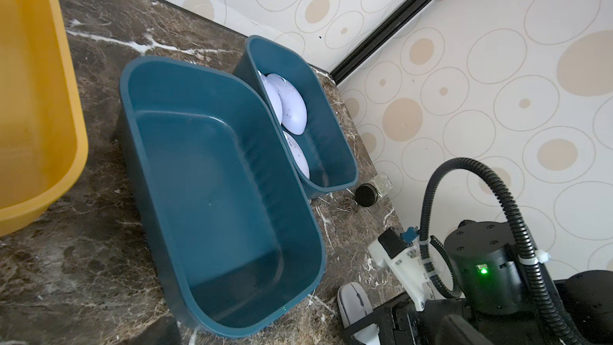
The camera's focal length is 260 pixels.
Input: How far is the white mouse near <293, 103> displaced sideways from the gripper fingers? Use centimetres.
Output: Just about 2.3 cm to the left.
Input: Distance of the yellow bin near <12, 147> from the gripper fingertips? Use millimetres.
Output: Roughly 247 mm.
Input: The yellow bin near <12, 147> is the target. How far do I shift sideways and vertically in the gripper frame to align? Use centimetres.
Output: It's 21.5 cm to the left and 2.3 cm up in the gripper's frame.
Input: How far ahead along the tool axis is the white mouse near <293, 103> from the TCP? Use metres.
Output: Roughly 0.392 m.
